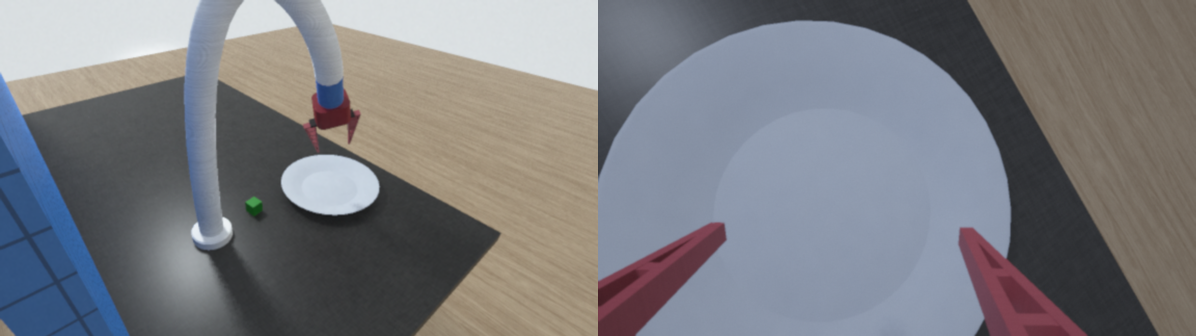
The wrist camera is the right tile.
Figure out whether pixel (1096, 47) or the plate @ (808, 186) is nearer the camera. The plate @ (808, 186)
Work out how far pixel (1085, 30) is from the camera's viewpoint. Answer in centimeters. 142.3 cm
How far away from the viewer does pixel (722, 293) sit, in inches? 8.2 in
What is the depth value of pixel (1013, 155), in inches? 10.7 in
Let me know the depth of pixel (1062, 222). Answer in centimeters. 27.7 cm
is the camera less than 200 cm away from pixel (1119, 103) Yes
